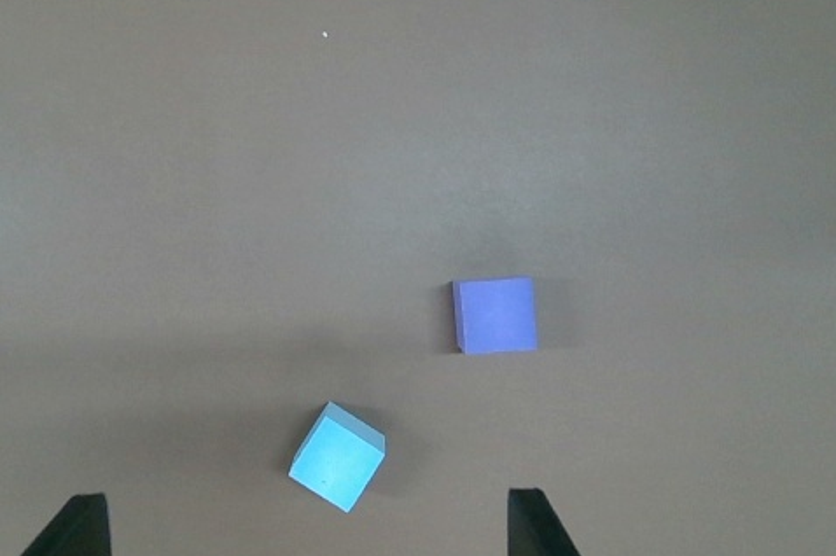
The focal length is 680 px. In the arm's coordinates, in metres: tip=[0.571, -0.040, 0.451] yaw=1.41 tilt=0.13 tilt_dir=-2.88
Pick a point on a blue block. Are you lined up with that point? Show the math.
Blue block: at (340, 455)
Spot straight below the gripper: (365, 324)
Gap right in the image ~ -0.021 m
Gap up in the image ~ -0.104 m
Image right, in the arm's axes = (cos(yaw), sin(yaw)) = (cos(1.41), sin(1.41)) = (0.160, 0.987)
Image up, in the arm's axes = (-sin(yaw), cos(yaw)) = (-0.987, 0.160)
Move = gap right * image right + gap up * image up = -0.021 * (0.160, 0.987) + (-0.104) * (-0.987, 0.160) = (0.099, -0.037) m
New position = tip + move = (0.571, -0.040) + (0.099, -0.037) = (0.670, -0.077) m
Length of the move = sqrt(0.099**2 + (-0.037)**2) = 0.106 m
Lined up (within 0.02 m)? 0.106 >= 0.02, so no
